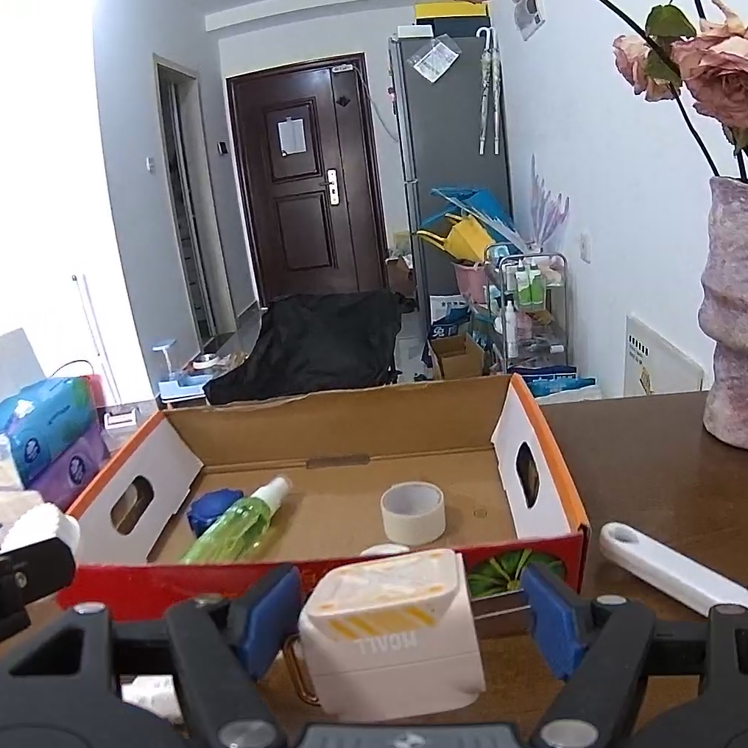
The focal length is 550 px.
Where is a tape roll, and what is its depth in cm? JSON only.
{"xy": [411, 512], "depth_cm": 40.5}
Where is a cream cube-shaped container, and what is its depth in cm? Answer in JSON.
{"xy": [395, 657], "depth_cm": 11.1}
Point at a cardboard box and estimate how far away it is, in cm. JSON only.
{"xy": [336, 403], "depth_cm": 47.3}
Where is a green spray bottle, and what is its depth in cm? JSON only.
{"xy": [241, 521], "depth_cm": 37.7}
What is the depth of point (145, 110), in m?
2.51
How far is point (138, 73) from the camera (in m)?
2.35
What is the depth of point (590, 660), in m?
0.07
